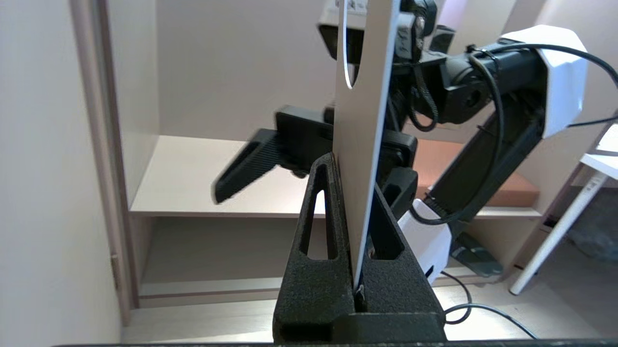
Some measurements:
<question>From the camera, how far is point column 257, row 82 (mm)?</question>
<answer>That's 1210 mm.</answer>
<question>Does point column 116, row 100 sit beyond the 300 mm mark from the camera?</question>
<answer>Yes</answer>
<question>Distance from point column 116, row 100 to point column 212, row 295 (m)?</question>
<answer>I get 0.714 m.</answer>
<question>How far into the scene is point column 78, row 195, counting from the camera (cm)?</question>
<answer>I'd estimate 54.1 cm.</answer>
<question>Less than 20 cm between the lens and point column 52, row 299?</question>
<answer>No</answer>
